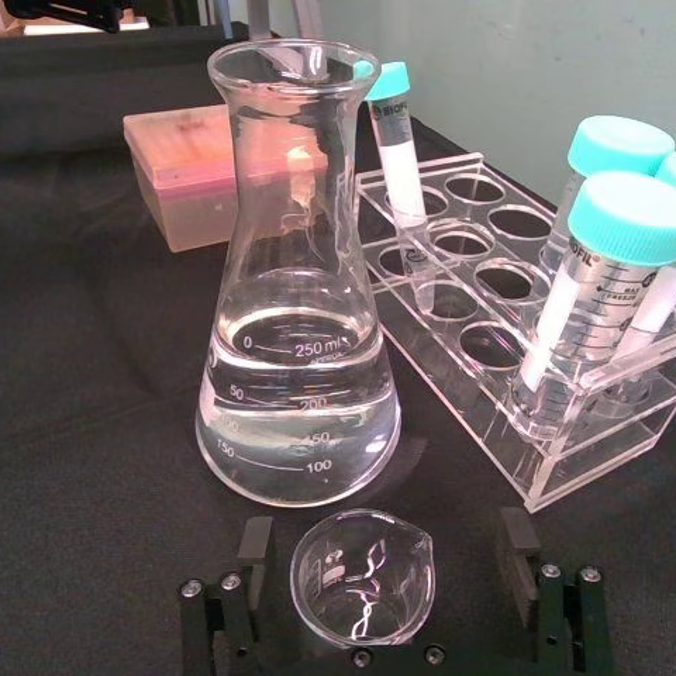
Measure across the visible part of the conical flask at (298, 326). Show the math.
True size ≈ 15.7 cm
Endpoints: (298, 38), (298, 507)
Apparent size = 507 - 38 = 469 px
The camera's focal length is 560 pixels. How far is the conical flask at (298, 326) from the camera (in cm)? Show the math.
Distance from the camera = focal length × true size / apparent size = 560 × 15.7 / 469 = 18.7 cm
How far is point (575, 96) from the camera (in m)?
0.670
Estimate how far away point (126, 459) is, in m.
0.225
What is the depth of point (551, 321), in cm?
19.1
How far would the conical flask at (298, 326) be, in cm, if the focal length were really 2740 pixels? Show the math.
Distance from the camera = focal length × true size / apparent size = 2740 × 15.7 / 469 = 91.7 cm
